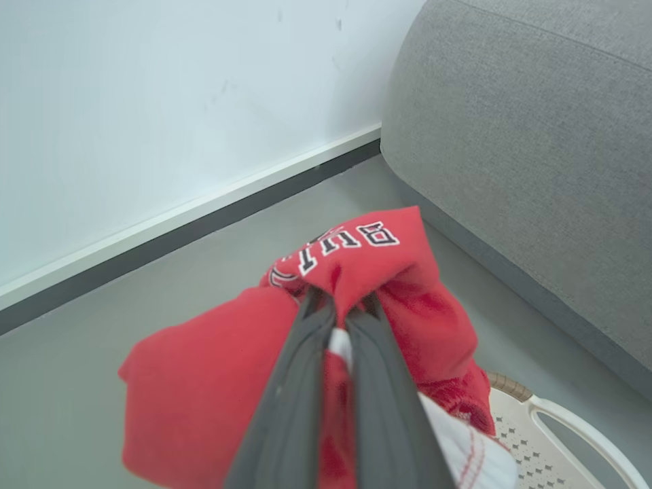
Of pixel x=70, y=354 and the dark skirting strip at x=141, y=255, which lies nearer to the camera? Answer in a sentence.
Of pixel x=70, y=354 and the dark skirting strip at x=141, y=255, the lower depth value goes to pixel x=70, y=354.

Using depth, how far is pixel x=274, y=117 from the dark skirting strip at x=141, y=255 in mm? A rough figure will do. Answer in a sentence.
Taking depth into account, pixel x=274, y=117 and the dark skirting strip at x=141, y=255 are 273 mm apart.

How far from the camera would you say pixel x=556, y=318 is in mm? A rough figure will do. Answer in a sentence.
Relative to the camera, pixel x=556, y=318 sits at a depth of 367 mm.

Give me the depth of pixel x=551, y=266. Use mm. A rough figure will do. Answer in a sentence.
Along the camera's viewing axis, pixel x=551, y=266 is 330 mm out.

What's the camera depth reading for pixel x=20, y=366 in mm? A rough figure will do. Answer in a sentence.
Seen from the camera, pixel x=20, y=366 lies at a depth of 387 mm.

